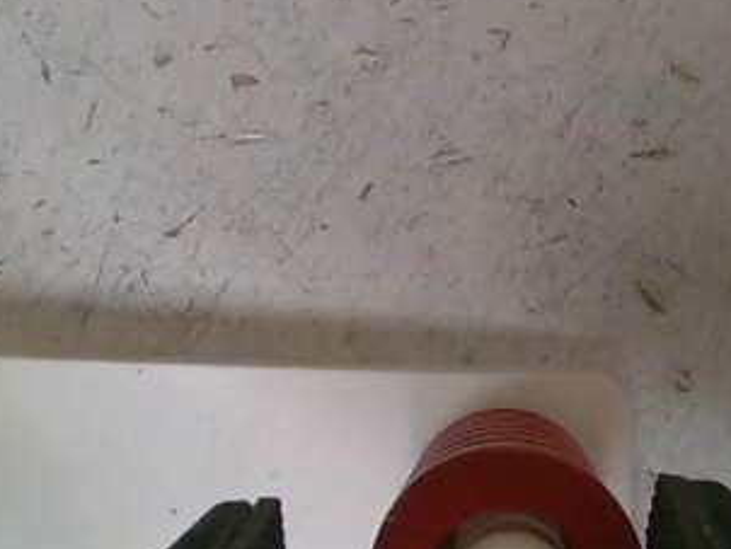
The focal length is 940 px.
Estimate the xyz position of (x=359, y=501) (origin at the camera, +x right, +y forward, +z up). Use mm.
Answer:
(-1, 164, -39)

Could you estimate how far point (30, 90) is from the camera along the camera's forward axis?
176 millimetres

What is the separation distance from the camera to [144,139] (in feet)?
0.57

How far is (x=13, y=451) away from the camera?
0.17 m

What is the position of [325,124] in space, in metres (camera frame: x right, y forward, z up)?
(-0.007, 0.169, 0.027)

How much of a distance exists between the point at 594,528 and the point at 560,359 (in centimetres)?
6.8

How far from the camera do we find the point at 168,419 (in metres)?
0.17

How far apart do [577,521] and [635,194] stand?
0.263 ft

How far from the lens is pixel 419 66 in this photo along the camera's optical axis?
16.8cm

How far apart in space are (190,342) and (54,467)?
0.03m

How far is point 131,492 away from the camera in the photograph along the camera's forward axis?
0.559ft

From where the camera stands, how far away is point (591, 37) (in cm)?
16.4

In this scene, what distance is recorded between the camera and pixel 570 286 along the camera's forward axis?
0.16m

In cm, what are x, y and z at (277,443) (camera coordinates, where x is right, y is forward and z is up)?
(-1.5, 16.7, -2.9)

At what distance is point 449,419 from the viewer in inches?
6.46

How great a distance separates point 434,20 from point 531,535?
0.10m

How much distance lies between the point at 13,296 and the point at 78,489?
1.43 inches
